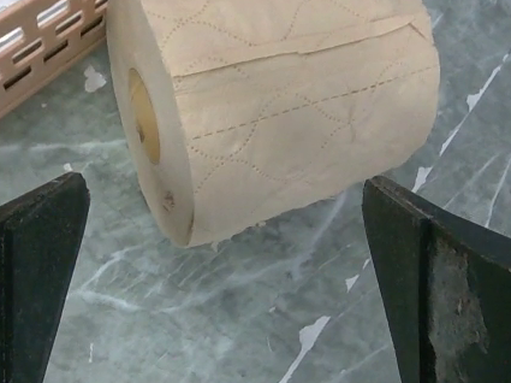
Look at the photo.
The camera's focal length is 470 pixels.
What is the Euclidean distance from the gripper fingertips to the tan paper towel roll?
A: 3.2 cm
B: 2.1 cm
C: 1.3 cm
D: 0.9 cm
Answer:
A
